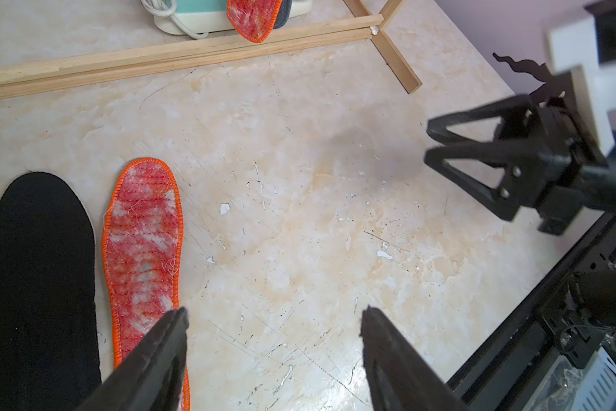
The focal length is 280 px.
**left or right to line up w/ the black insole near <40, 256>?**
Left.

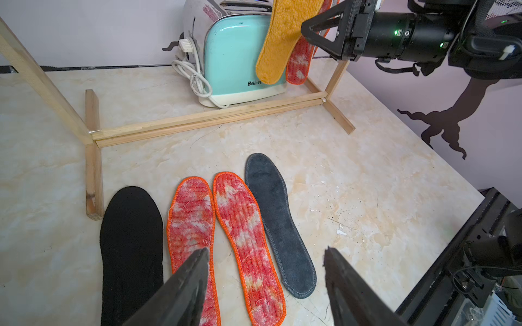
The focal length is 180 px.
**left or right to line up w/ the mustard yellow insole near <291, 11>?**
Right.

